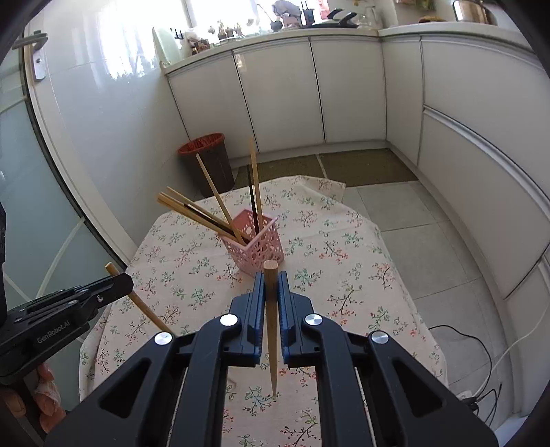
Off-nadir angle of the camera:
49 degrees
